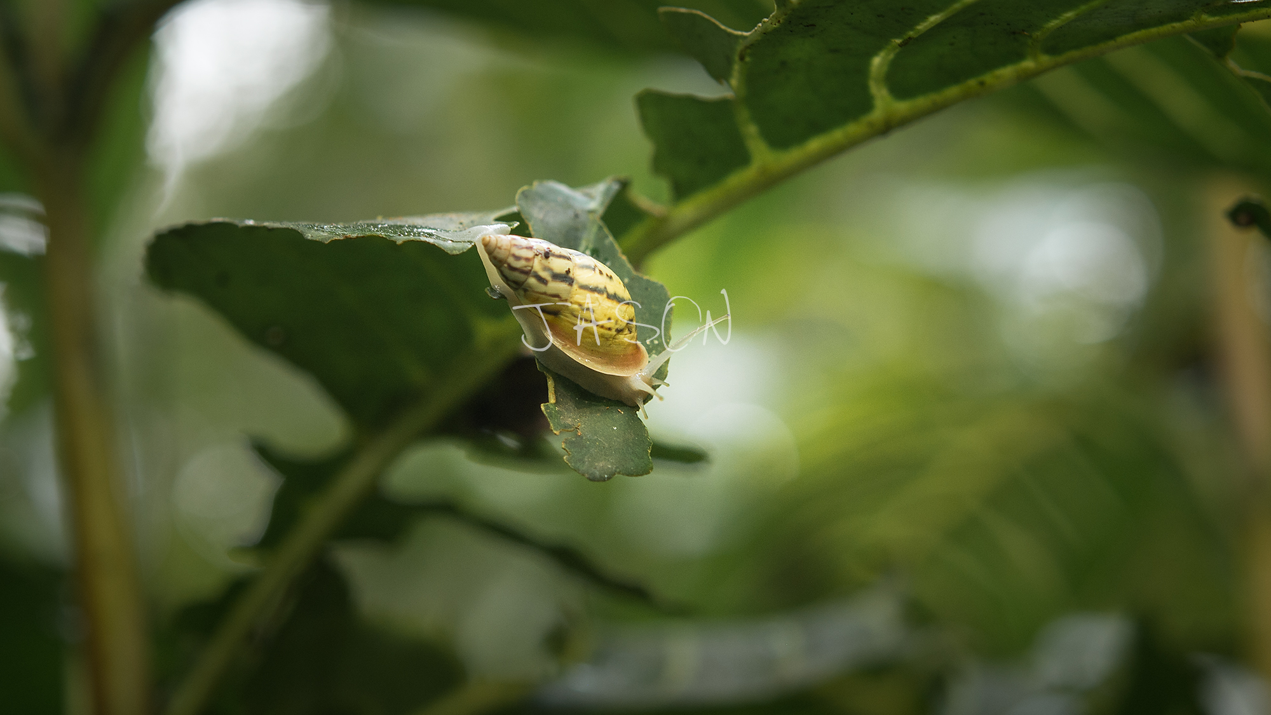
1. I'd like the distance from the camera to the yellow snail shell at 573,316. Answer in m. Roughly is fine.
About 0.16 m.
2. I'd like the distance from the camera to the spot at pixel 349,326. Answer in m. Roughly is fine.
About 0.17 m.
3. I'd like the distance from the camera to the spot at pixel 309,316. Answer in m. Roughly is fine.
About 0.17 m.
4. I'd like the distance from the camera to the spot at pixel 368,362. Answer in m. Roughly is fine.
About 0.17 m.
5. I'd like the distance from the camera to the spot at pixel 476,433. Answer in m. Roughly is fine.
About 0.18 m.
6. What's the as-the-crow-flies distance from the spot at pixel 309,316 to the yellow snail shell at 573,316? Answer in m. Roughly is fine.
Somewhere around 0.05 m.
